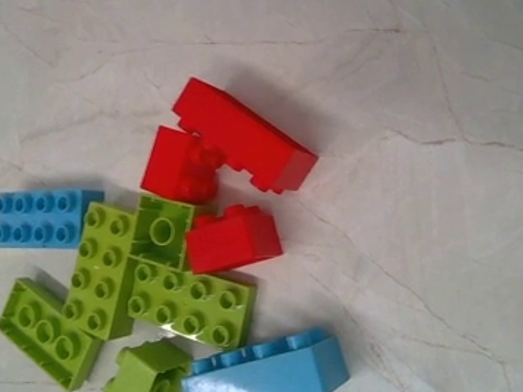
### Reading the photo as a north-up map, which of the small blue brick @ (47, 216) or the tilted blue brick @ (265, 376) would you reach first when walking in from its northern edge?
The small blue brick

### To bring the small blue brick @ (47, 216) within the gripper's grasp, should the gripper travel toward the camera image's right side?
No

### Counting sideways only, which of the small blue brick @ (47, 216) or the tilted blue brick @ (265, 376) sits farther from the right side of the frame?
The small blue brick

